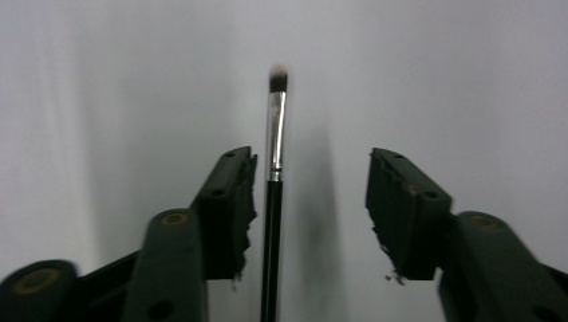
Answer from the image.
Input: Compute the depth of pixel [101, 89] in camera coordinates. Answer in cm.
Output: 13.8 centimetres
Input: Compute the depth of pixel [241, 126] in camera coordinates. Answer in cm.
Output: 13.9 centimetres
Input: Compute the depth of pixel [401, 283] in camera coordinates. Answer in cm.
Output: 14.1 centimetres
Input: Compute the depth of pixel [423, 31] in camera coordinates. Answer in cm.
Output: 13.7 centimetres
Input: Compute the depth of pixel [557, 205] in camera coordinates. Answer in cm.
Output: 14.2 centimetres
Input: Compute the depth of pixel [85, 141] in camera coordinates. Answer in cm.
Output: 14.0 centimetres
